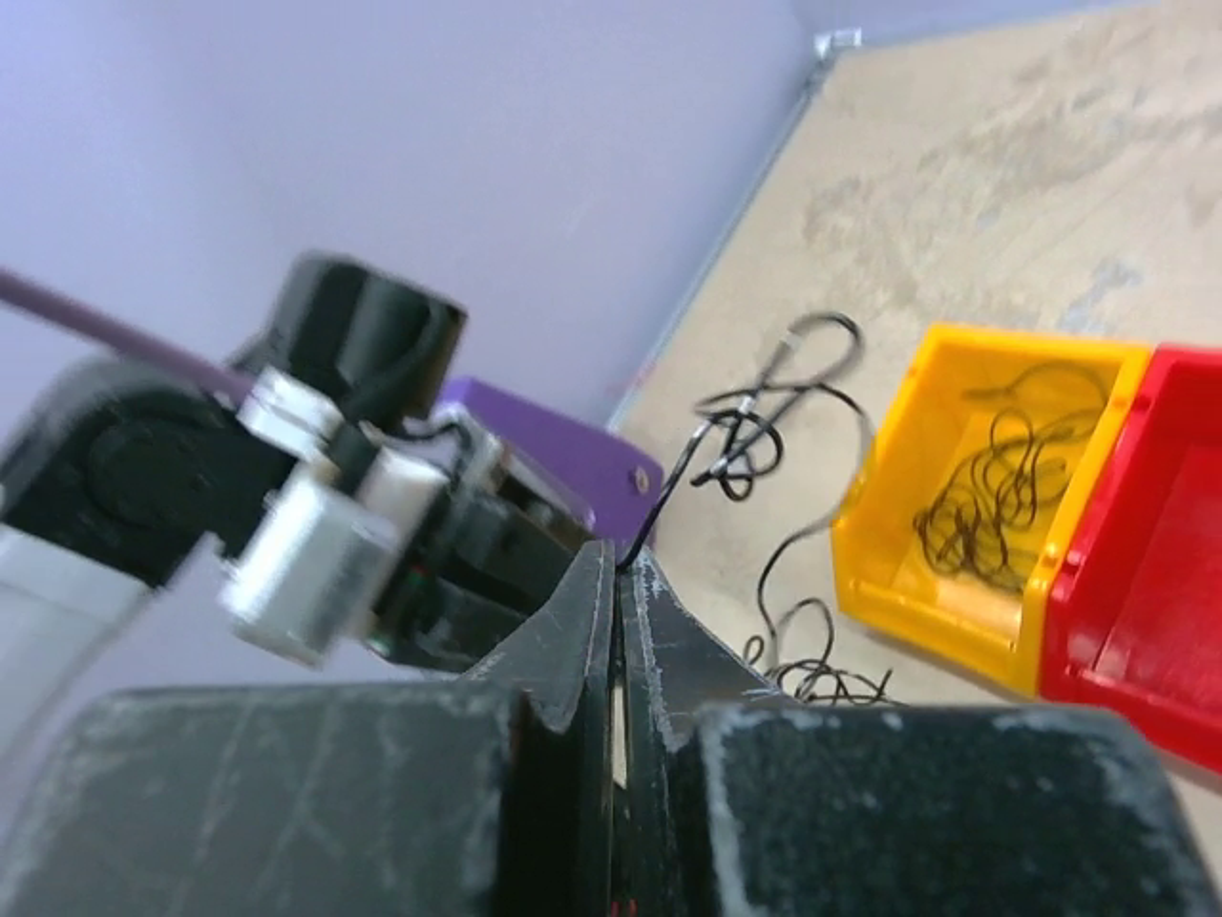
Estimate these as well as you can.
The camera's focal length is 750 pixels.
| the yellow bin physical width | 11 cm. |
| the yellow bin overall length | 18 cm. |
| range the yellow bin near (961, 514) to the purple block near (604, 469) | 26 cm. |
